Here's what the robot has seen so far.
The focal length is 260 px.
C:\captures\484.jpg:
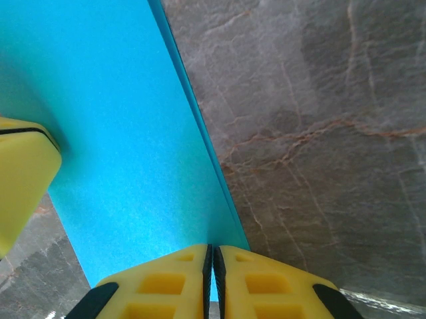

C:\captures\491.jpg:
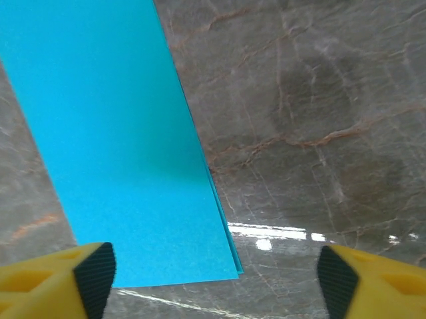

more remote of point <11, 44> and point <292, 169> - Point <11, 44>
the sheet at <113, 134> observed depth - 12.9 centimetres
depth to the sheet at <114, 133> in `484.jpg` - 9.0 centimetres
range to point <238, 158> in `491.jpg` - 11.1 centimetres
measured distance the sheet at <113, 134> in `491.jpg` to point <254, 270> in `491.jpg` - 9.5 centimetres
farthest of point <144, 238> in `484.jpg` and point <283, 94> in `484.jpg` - Point <144, 238> in `484.jpg`
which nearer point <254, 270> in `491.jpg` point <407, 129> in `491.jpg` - Point <407, 129> in `491.jpg`
